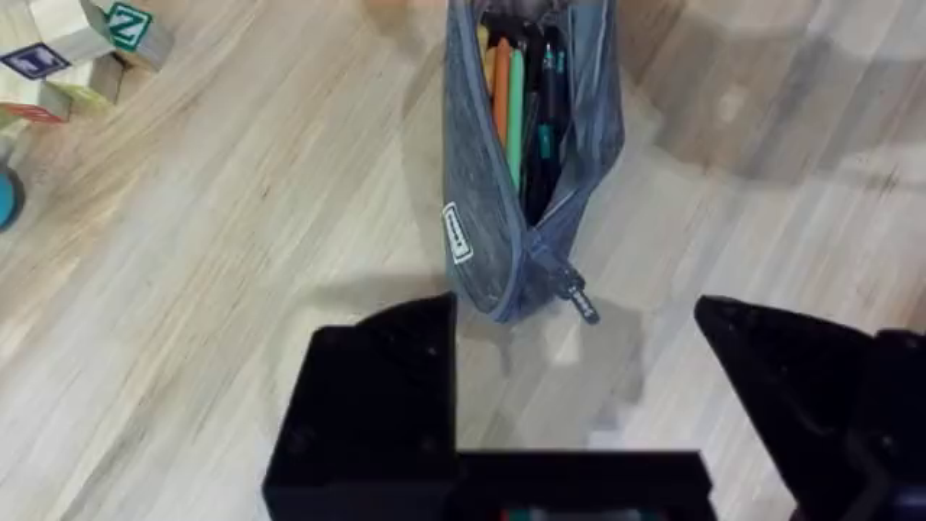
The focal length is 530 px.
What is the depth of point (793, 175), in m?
0.398
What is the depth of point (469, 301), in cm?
37.4
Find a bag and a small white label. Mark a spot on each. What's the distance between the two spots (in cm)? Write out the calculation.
Bag: at (510, 268), depth: about 30.0 cm
Small white label: at (460, 251), depth: about 33.6 cm
Offset across the image: about 3.0 cm
Depth offset = 33.6 - 30.0 = 3.6 cm
Total distance = sqrt(offset across the image^2 + depth offset^2) = sqrt(3.0^2 + 3.6^2) = 4.7 cm
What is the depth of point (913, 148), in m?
0.405
